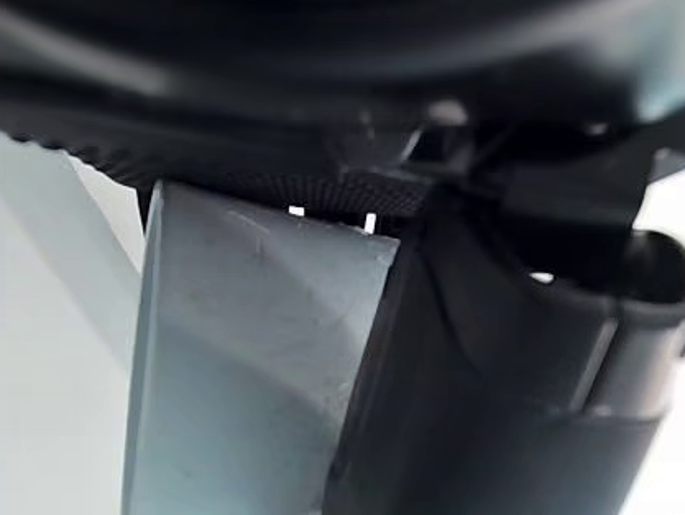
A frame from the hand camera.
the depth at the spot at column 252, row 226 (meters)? Depth: 0.101 m.
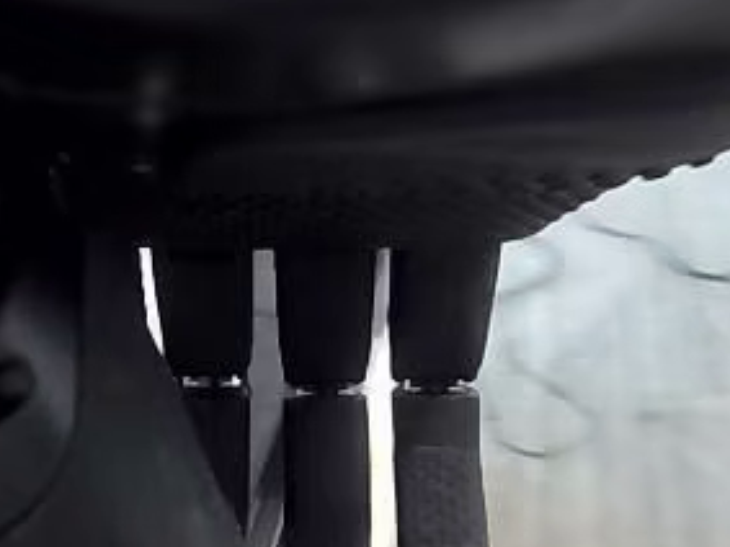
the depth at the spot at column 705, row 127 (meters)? Depth: 0.066 m.
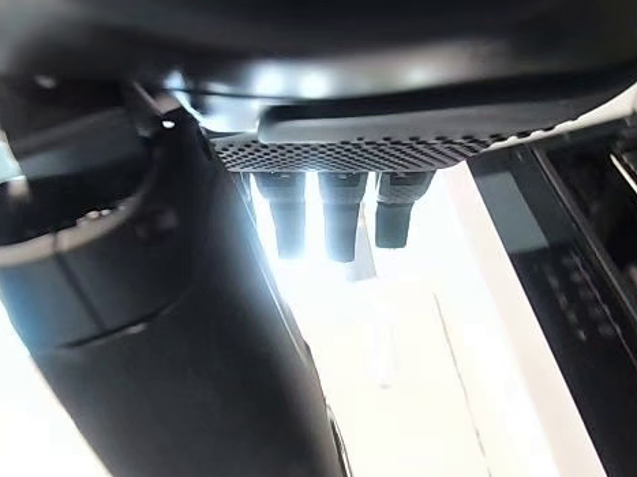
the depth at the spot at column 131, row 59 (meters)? Depth: 0.046 m.
